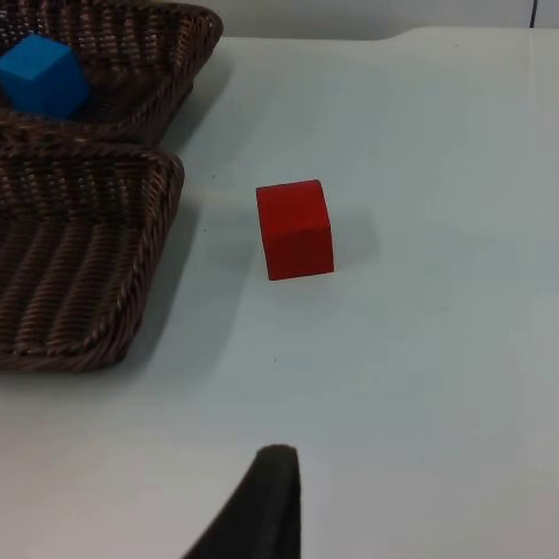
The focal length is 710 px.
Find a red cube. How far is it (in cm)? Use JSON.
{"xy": [294, 228], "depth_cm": 47.8}
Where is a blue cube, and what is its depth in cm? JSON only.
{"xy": [40, 76], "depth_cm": 59.1}
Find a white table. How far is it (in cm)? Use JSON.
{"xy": [517, 233], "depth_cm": 53.3}
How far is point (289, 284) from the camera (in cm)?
51.3
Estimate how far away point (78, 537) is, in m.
0.401
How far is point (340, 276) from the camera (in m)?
0.515
